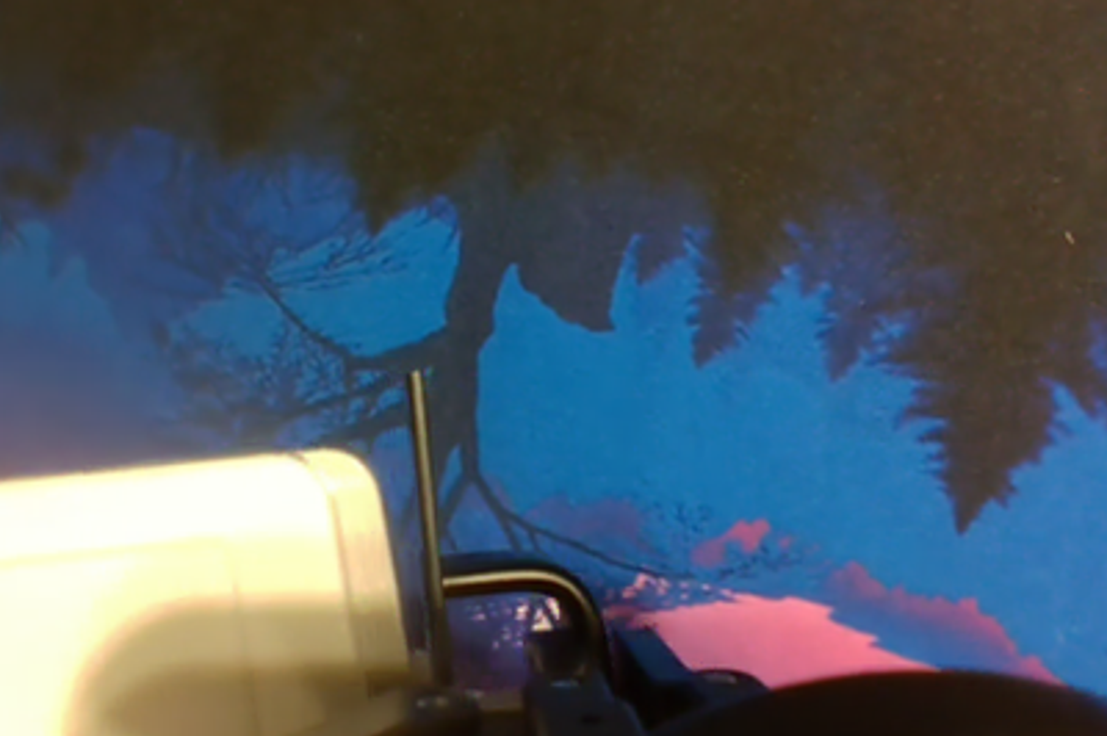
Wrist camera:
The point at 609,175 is 0 centimetres above the table.
